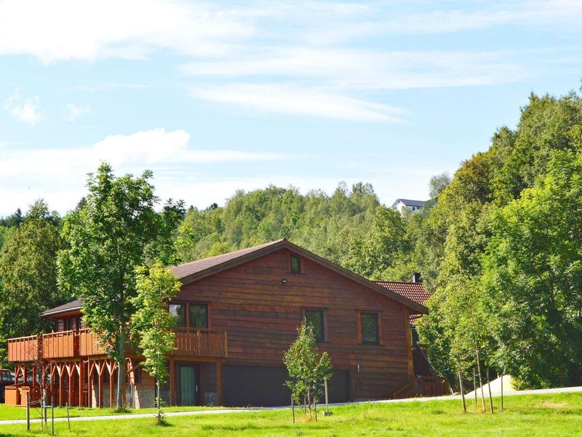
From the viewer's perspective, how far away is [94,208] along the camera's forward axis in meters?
38.7

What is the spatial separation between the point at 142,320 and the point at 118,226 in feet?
19.6

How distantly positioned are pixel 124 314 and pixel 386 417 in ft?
43.9

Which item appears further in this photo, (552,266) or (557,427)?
(552,266)

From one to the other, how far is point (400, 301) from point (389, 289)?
11.8 ft

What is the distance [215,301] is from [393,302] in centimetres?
930

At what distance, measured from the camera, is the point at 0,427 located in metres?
29.4

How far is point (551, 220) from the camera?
42.4 meters

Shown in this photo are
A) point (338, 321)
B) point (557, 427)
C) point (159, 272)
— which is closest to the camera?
point (557, 427)

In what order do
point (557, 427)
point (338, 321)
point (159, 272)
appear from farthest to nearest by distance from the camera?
point (338, 321)
point (159, 272)
point (557, 427)

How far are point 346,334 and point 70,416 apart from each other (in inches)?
632

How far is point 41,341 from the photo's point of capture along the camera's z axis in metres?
46.7

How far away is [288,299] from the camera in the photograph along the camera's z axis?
4516 centimetres

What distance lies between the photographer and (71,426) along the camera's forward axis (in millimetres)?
29344

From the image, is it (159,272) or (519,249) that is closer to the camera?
(159,272)

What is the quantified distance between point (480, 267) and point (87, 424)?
34.8m

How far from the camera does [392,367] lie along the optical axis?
1839 inches

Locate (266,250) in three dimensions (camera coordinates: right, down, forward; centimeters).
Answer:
(-112, 149, 4462)

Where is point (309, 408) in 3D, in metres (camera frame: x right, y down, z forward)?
(0.58, 5.99, 30.50)

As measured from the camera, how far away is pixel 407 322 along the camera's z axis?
47.6m

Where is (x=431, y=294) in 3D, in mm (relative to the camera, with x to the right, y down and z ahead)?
(8386, 4553, 57969)

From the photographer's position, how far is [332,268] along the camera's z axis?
46.0 meters

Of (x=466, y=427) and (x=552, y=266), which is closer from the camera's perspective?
(x=466, y=427)
